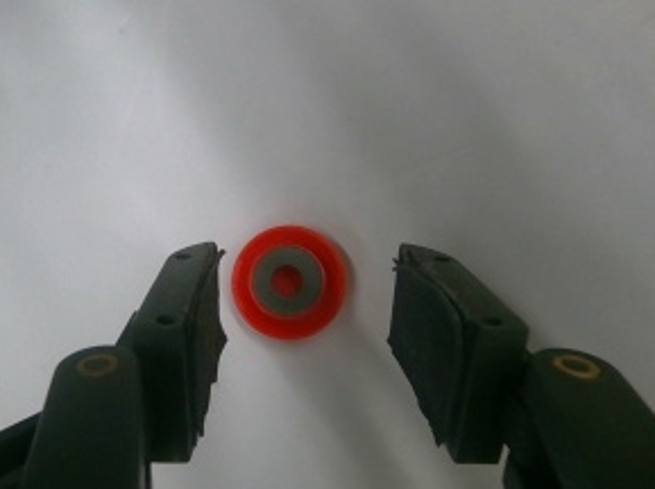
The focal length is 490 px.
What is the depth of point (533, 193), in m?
0.12
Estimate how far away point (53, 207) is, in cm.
14.5
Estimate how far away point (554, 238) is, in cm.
12.4
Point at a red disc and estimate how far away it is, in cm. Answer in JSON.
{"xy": [288, 268], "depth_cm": 12.7}
